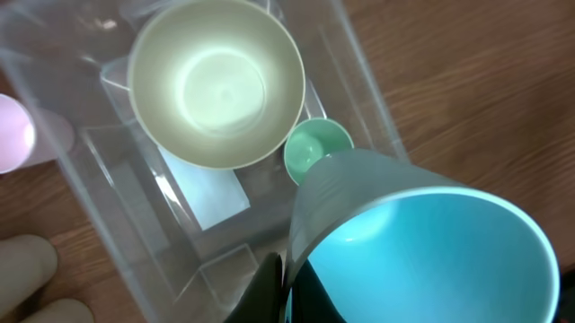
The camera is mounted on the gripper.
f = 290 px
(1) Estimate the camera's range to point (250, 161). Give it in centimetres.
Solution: 29.4 centimetres
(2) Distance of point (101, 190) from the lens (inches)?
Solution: 10.4 inches
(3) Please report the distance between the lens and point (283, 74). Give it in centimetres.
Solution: 32.1 centimetres
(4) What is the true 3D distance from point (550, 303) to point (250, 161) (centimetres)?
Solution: 24.4 centimetres
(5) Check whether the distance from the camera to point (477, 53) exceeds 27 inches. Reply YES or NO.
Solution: NO
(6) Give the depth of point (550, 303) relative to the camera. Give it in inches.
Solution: 3.3 inches
